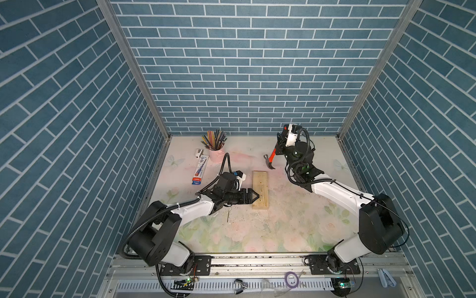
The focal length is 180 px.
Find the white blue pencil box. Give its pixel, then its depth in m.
(197, 177), 1.012 m
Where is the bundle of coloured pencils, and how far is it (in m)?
(212, 140), 1.044 m
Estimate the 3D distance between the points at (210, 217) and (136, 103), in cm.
68.9
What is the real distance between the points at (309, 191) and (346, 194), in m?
0.140
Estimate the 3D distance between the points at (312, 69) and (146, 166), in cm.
102.9
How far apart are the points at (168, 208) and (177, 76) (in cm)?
72.8
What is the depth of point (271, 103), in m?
1.073
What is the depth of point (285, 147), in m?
0.733
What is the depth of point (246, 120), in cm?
117.3
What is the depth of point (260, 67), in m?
0.914
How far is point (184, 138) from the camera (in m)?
1.229
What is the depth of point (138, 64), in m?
0.899
